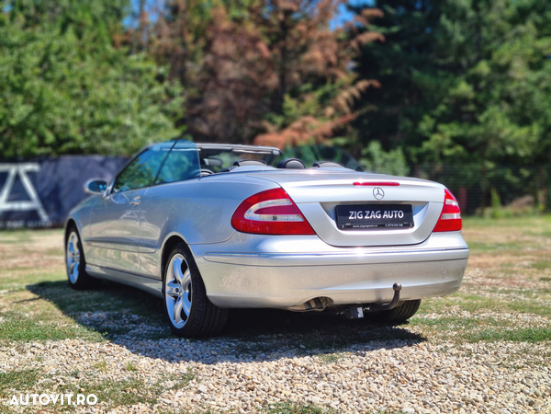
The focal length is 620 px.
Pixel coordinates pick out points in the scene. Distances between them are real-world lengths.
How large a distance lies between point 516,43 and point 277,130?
10261 mm

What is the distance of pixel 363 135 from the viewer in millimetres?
31188

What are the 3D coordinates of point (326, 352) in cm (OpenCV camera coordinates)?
(35, 99, 421)

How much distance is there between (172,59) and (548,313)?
29648 millimetres

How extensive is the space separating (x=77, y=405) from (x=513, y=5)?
91.8 ft

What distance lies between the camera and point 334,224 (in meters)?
4.11

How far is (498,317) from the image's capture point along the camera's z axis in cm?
528

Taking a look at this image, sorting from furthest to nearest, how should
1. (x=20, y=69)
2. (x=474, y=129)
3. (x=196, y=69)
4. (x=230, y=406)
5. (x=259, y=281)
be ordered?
(x=196, y=69), (x=474, y=129), (x=20, y=69), (x=259, y=281), (x=230, y=406)

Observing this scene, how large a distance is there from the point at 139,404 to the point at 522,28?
2702cm

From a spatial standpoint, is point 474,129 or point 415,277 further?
point 474,129

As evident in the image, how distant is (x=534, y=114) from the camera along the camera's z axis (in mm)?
25578

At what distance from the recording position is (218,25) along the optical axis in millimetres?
29969

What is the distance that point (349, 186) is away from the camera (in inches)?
166

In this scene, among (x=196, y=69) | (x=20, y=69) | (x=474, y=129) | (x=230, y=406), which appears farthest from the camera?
(x=196, y=69)

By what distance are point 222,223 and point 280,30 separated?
23172 mm

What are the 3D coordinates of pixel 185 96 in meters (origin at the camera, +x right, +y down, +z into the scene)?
(-4.57, -5.59, 31.42)

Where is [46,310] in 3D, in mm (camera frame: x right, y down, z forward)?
(-2148, 969, 5828)

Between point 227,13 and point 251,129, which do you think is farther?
point 227,13

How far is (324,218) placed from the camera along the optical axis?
4.08 metres

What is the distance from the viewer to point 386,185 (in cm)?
434

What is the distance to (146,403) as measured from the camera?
129 inches

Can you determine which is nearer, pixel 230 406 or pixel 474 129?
pixel 230 406

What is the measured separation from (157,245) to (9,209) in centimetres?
1463
